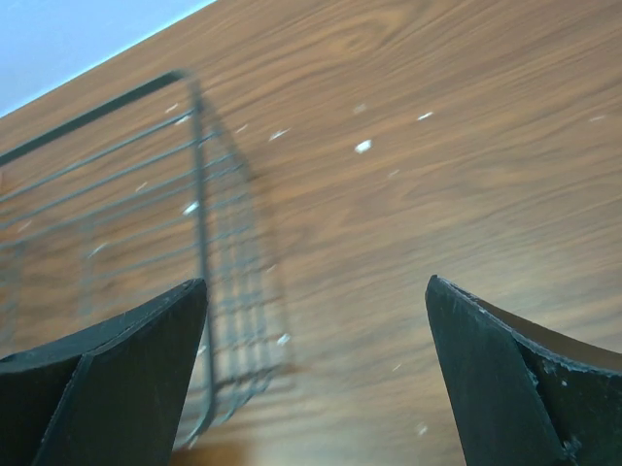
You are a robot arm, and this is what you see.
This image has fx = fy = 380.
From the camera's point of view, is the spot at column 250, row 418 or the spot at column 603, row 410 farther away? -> The spot at column 250, row 418
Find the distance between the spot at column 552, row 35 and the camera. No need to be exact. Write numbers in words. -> Thirty centimetres
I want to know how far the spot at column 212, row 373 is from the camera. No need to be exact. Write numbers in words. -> Twenty centimetres
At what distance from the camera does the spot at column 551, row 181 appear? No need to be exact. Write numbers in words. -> Twenty-seven centimetres
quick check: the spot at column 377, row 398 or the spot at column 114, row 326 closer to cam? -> The spot at column 114, row 326
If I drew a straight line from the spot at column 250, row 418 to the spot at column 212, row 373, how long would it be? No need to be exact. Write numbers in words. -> Twelve centimetres
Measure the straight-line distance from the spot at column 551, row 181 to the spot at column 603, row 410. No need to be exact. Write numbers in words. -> Twenty-six centimetres
